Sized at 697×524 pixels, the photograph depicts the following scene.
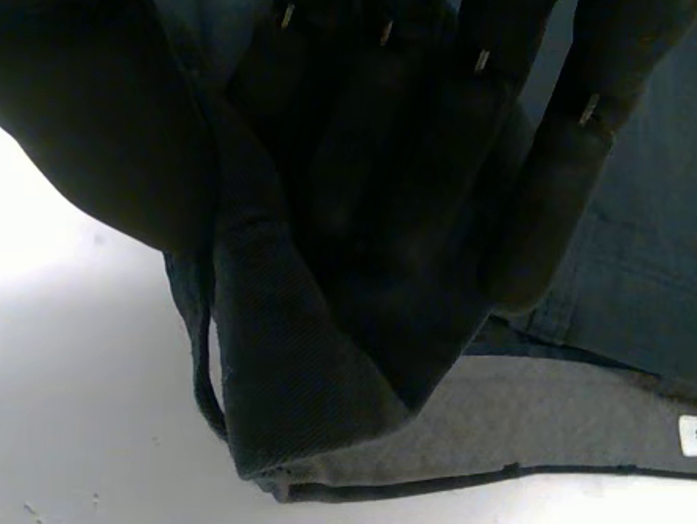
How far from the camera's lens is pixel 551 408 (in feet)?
0.876

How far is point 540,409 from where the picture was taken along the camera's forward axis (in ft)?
0.865

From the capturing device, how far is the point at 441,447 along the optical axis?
0.246 metres

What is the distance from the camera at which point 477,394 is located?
252mm

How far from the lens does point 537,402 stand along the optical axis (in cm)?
26.4

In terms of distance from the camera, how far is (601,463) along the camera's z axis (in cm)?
27.6

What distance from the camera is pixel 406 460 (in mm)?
247

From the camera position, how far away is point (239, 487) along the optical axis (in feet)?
0.820
